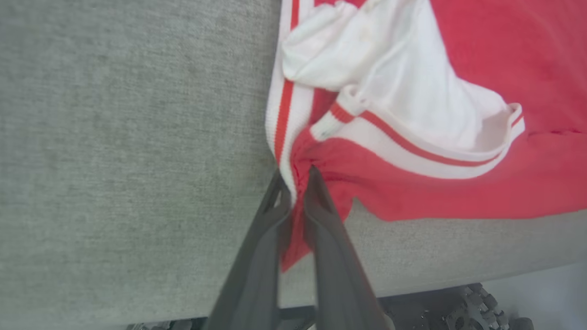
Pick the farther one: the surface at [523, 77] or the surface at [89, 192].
The surface at [523, 77].

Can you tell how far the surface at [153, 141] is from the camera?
Around 11.3 cm.

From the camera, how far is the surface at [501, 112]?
Around 14.2 cm.

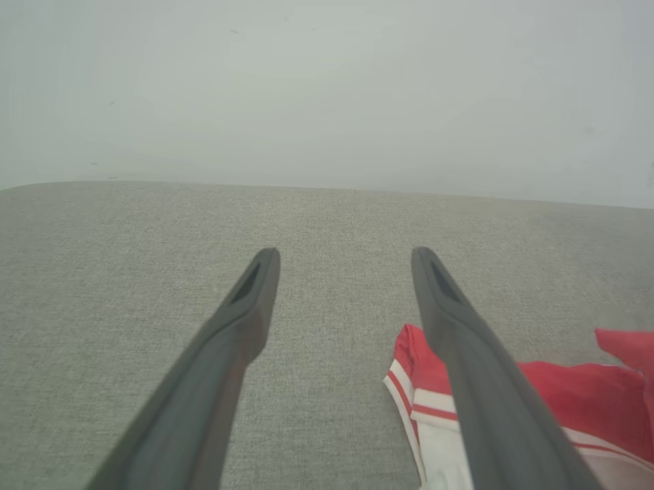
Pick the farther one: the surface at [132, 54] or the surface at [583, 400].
The surface at [132, 54].

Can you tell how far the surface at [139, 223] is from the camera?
Around 35.3 cm.

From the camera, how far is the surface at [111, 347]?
Around 23.1 cm.

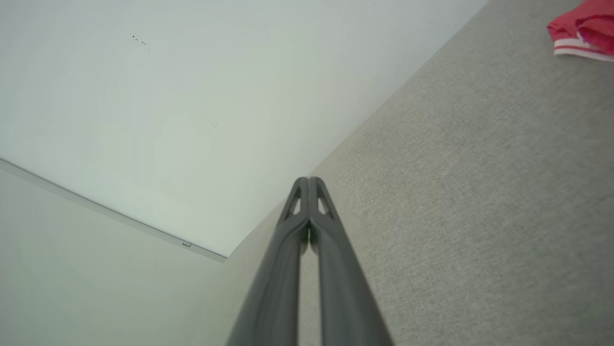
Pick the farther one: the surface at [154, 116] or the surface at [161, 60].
The surface at [154, 116].

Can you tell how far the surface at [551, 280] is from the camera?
Around 12.8 cm.

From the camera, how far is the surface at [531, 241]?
Around 14.4 cm.

